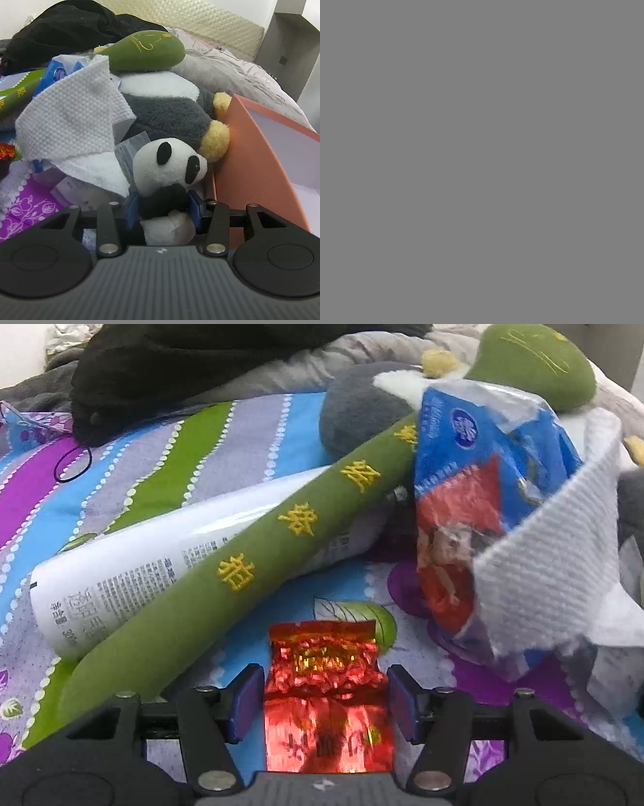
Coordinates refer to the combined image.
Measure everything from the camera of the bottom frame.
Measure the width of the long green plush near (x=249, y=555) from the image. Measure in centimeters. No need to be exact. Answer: 3 cm
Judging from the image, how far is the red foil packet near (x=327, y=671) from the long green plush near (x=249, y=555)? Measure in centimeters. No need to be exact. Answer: 6 cm
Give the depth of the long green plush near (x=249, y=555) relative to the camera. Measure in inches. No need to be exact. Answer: 6 in
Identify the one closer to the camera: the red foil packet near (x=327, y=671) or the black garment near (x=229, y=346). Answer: the red foil packet
